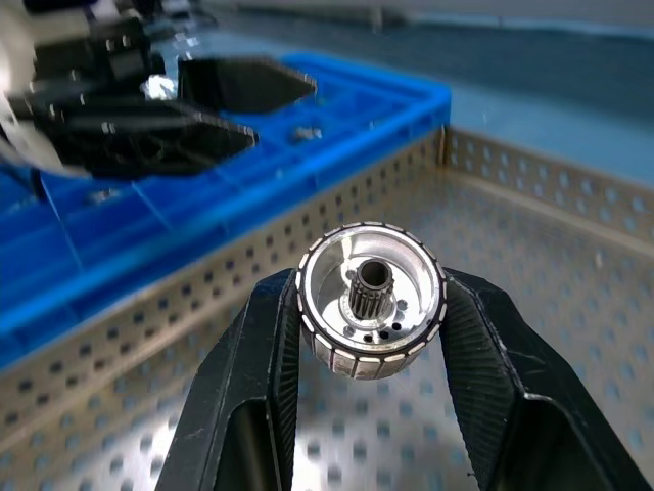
how wide the metal roller seen at <371, 301> is?
Answer: Approx. 0.031m.
